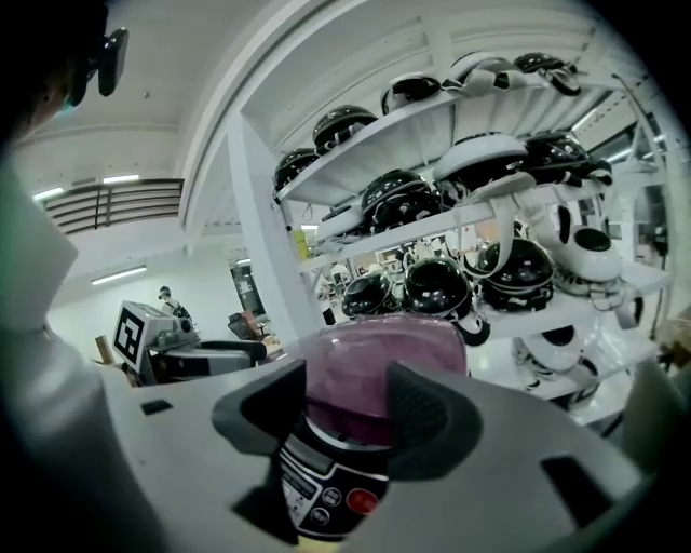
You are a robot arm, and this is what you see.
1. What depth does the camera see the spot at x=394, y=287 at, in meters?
1.003 meters
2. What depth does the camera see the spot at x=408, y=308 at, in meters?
0.730 meters
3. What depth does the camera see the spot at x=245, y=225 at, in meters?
0.854 meters
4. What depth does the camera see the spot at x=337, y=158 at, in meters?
0.596 meters
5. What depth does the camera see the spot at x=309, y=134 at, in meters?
1.441 meters
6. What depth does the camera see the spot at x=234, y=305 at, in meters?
3.606 meters
